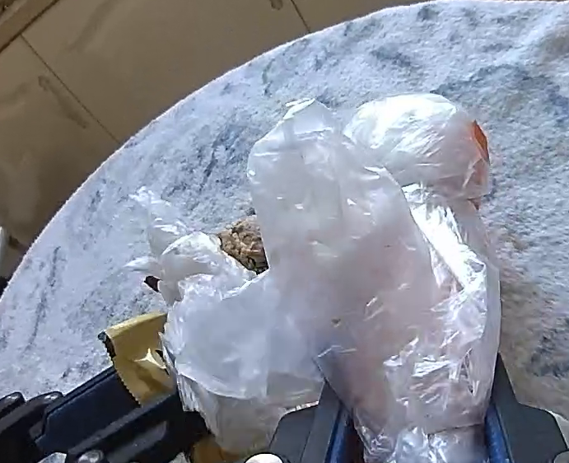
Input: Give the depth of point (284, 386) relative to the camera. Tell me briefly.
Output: 11.2 cm, roughly.
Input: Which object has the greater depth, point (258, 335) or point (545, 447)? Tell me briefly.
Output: Farther: point (258, 335)
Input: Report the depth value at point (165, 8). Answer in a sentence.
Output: Point (165, 8) sits about 77.6 cm away.
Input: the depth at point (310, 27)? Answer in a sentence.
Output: That's 82.2 cm.
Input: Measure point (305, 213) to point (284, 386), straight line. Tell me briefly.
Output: About 3.9 cm, straight-line.
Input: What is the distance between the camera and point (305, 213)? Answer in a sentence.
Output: Its depth is about 11.0 cm.
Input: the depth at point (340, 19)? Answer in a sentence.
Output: It's about 81.0 cm away.
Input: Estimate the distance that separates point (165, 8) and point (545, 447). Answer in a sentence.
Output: That's roughly 84.6 cm.
